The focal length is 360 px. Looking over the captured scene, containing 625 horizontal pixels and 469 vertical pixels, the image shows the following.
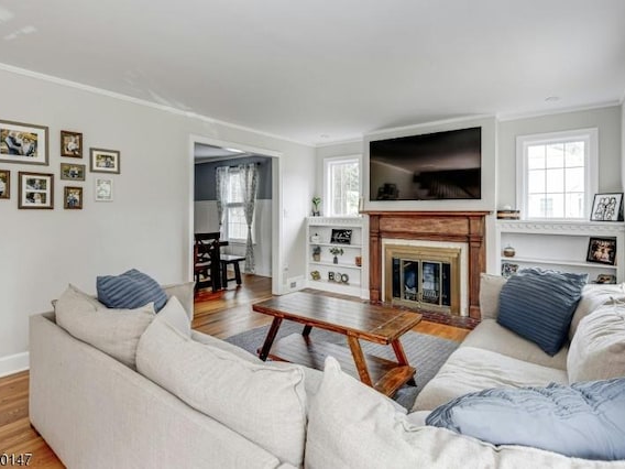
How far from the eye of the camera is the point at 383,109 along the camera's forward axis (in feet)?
13.3

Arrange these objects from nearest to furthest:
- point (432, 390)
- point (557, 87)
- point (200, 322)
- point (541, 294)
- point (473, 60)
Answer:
point (432, 390), point (541, 294), point (473, 60), point (557, 87), point (200, 322)

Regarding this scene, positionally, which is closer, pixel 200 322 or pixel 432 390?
pixel 432 390

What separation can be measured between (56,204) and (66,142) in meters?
0.55

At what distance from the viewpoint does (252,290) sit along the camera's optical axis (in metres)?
5.94

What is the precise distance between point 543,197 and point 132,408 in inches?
178

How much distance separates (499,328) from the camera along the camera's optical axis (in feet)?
7.91

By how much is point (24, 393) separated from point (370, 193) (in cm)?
422

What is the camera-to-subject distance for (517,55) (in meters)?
2.66

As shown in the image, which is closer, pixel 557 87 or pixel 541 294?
pixel 541 294

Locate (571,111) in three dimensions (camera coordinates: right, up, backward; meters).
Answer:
(2.87, 1.36, -3.93)

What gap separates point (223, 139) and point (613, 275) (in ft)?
15.3

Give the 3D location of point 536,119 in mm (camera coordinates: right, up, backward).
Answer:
(2607, 1336, -4151)

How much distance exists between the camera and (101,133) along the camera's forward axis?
3520mm

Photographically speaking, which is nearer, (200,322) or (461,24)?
(461,24)

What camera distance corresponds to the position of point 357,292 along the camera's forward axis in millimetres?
5526

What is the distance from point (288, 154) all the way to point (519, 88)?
325 centimetres

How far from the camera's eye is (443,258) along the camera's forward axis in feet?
14.9

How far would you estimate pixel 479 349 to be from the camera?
6.83ft

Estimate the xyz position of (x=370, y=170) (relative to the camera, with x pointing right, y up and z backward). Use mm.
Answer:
(833, 920, -5189)

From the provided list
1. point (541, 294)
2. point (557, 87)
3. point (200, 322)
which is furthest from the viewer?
point (200, 322)

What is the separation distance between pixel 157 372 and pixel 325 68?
2.54 metres

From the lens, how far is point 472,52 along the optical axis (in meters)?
2.60
